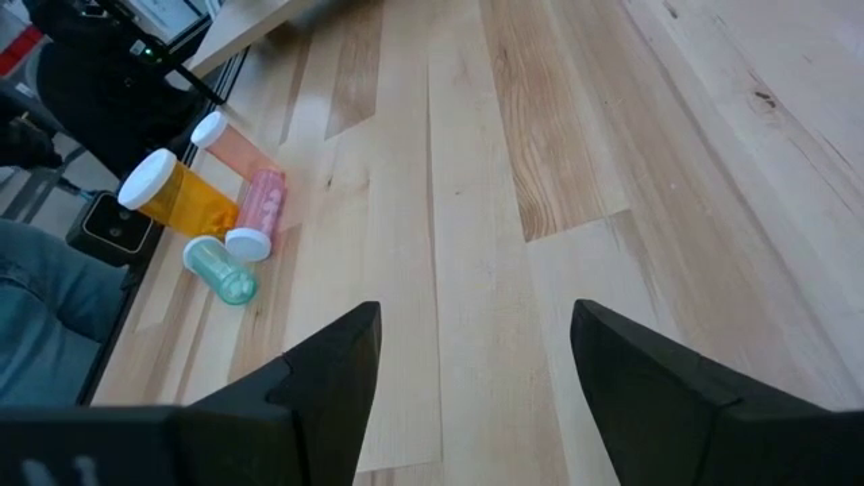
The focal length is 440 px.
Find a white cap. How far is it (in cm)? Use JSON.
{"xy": [149, 177], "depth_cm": 27.4}
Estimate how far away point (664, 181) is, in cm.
17.0
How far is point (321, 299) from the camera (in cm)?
23.4
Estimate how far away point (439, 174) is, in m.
0.239
